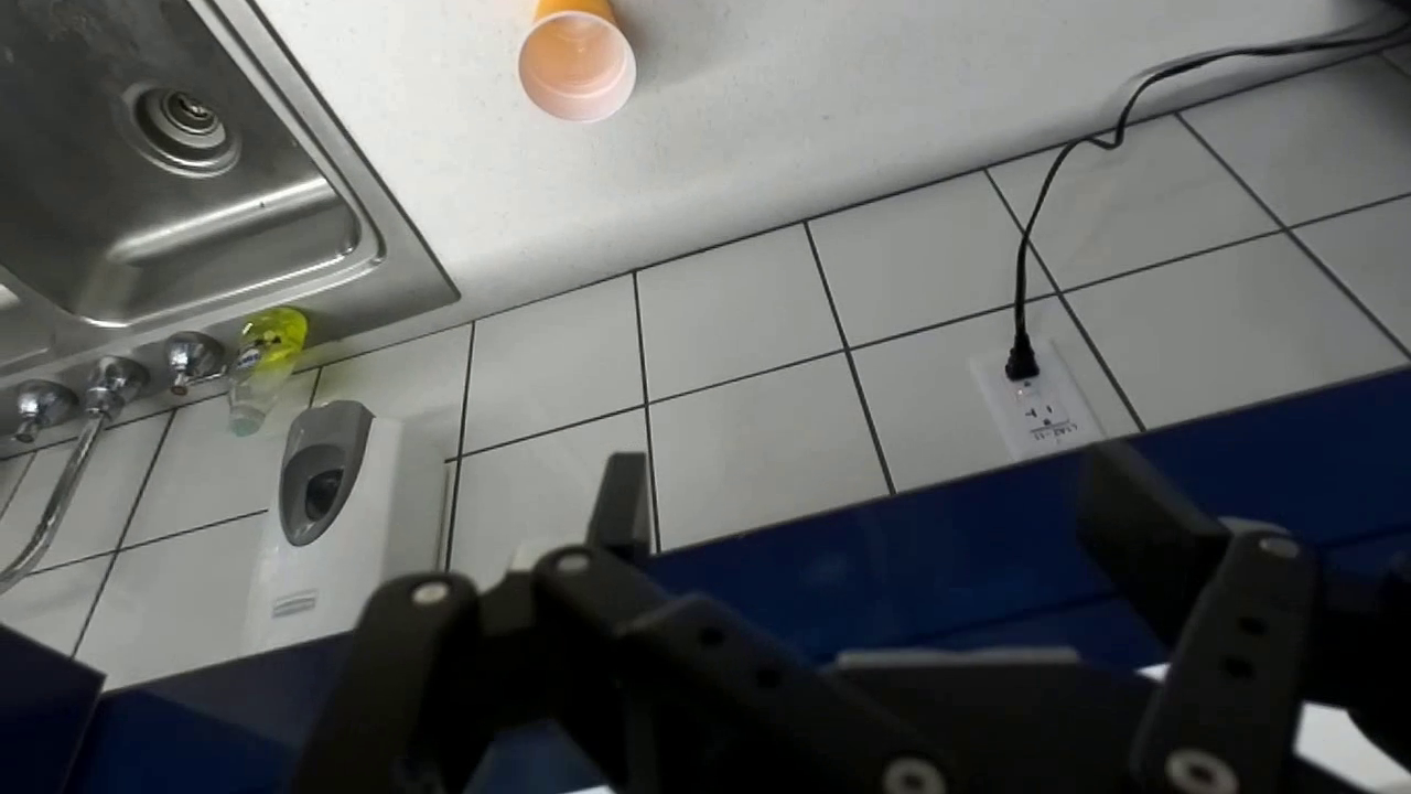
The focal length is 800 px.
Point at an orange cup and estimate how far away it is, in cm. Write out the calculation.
Position in the image: (575, 51)
Edge pixels: (519, 61), (635, 61)
Apparent span = 635 - 519 = 116 px
True span: about 8.9 cm
Distance from the camera = focal length * true span / apparent span = 800 * 8.9 / 116 = 61.4 cm
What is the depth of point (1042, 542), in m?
0.250
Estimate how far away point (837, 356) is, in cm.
77.6
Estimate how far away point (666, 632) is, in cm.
9.2
